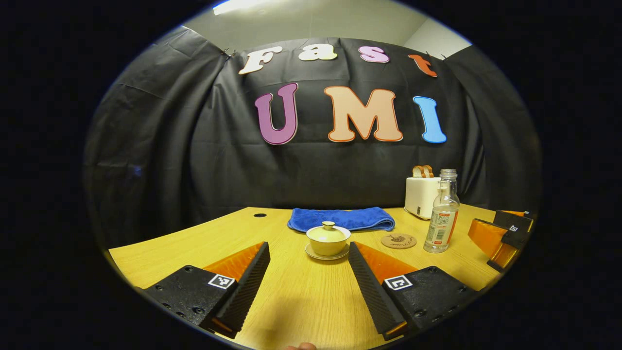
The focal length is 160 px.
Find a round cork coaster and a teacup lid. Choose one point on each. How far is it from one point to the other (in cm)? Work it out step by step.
Round cork coaster: at (398, 241), depth ≈ 29.2 cm
Teacup lid: at (324, 234), depth ≈ 25.8 cm
Gap across the image ≈ 18.8 cm
Depth gap = 29.2 - 25.8 = 3.4 cm
Distance = √(gap across the image² + depth gap²) = √(18.8² + 3.4²) = 19.1 cm
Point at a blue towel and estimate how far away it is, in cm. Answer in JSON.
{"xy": [361, 219], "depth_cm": 43.8}
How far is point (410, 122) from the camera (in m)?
0.570
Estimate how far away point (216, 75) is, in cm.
63.4
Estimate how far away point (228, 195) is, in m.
0.711
